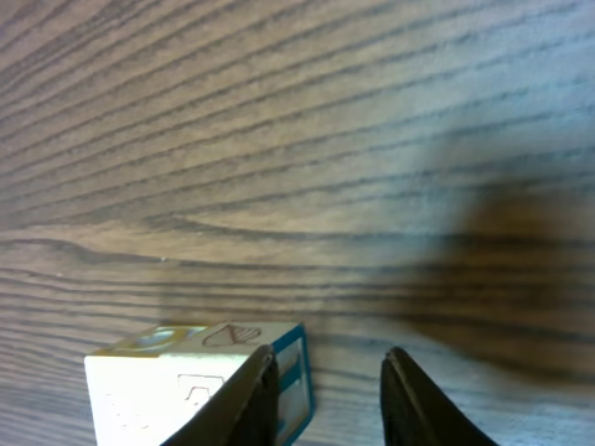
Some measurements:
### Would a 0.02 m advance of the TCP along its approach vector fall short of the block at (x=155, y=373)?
no

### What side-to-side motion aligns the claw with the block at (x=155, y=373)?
left: 0.05 m

